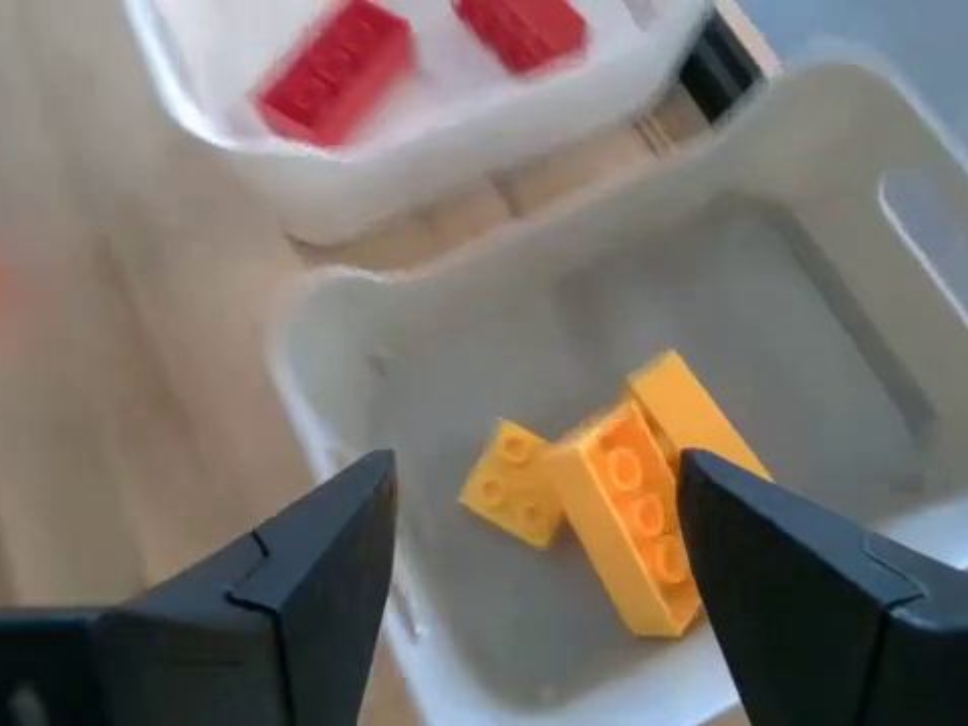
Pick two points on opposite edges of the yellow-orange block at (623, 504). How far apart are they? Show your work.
True size ≈ 6.5 cm
Endpoints: (585, 428), (684, 626)
Size in the image = √((684 - 585)² + (626 - 428)²) = 221 px
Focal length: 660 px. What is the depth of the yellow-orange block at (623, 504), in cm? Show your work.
Distance from the camera = focal length × true size / size in the image = 660 × 6.5 / 221 = 19.4 cm
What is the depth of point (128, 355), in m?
0.25
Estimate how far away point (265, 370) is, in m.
0.25
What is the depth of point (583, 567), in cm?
23.1
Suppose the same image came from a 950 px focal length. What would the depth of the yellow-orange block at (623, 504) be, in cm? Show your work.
Distance from the camera = focal length × true size / size in the image = 950 × 6.5 / 221 = 27.9 cm
